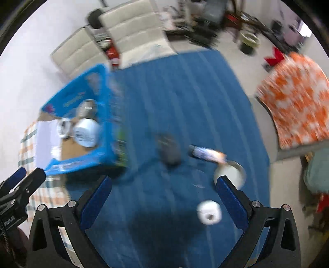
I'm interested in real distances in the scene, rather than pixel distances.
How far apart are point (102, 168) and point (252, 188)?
37.0 centimetres

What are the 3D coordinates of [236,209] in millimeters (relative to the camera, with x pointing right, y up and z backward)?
(50, -48, -67)

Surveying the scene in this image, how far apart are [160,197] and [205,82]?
30.2 centimetres

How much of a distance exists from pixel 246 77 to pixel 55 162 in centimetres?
161.2

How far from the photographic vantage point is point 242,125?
0.26m

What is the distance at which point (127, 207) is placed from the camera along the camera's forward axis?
26.4cm

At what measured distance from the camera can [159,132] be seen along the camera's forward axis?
0.29 m

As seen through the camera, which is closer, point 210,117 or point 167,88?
point 210,117

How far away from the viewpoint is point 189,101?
0.29 meters

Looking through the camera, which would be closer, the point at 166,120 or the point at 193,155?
the point at 193,155

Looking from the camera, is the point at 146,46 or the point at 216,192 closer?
the point at 216,192

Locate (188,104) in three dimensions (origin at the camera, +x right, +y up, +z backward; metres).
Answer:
(0.062, 0.086, -0.291)

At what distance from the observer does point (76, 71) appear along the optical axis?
0.78 m

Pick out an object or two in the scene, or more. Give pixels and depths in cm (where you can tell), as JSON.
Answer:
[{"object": "printed tube", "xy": [206, 155], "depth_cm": 25.4}, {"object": "white cup", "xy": [229, 175]}, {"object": "box", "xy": [82, 162]}, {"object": "blue striped cloth", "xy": [185, 93], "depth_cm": 29.9}, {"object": "orange patterned fabric", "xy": [298, 99]}, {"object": "small white roll", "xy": [210, 212], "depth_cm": 21.6}]

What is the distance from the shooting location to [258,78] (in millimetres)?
976

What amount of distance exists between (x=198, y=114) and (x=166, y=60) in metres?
0.21

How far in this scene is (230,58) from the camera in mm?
1091

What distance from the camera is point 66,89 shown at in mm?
275
